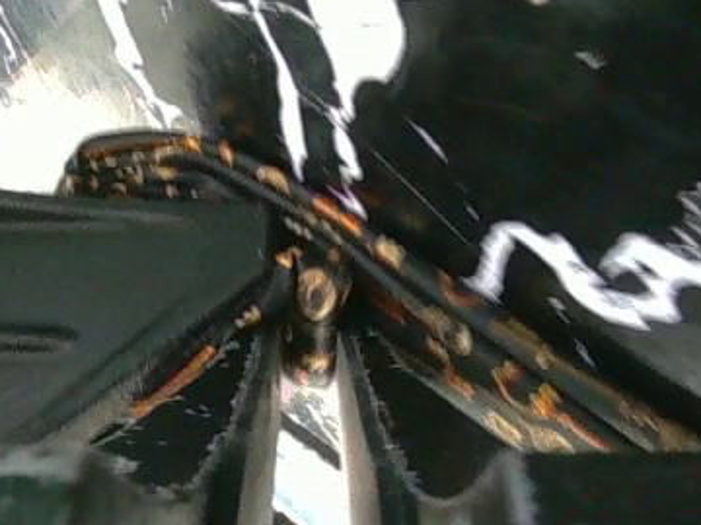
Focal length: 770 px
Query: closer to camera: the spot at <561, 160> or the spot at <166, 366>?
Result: The spot at <561, 160> is nearer the lens.
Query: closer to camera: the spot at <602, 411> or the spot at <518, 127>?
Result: The spot at <518, 127> is nearer the lens.
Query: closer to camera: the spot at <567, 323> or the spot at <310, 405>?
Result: The spot at <567, 323> is nearer the lens.
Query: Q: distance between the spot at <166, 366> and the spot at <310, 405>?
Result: About 6.3 inches, straight-line.
